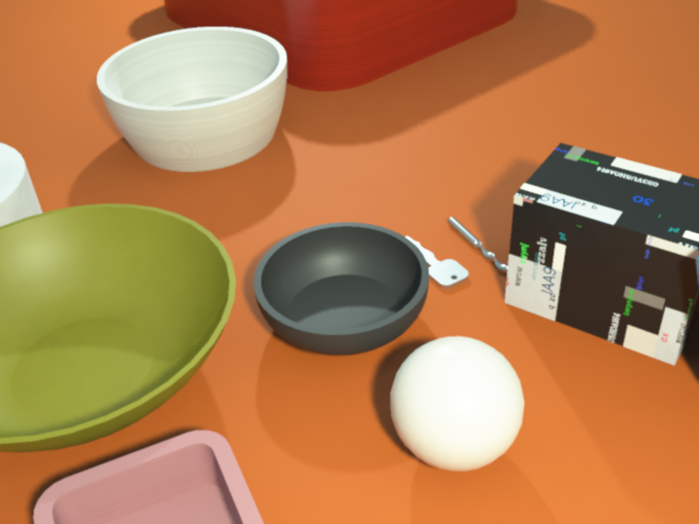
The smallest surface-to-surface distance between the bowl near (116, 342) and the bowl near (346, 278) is 0.014 m.
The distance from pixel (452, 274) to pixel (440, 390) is 0.140 m.
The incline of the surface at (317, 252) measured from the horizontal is 66 degrees.
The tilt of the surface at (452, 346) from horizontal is 15 degrees.
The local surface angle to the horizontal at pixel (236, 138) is 74 degrees.
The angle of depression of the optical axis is 39 degrees.
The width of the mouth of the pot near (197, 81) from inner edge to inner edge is 0.122 m.
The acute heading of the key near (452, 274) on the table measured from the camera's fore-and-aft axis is 29 degrees.
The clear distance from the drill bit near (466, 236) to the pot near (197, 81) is 0.149 m.
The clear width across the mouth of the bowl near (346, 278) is 0.083 m.
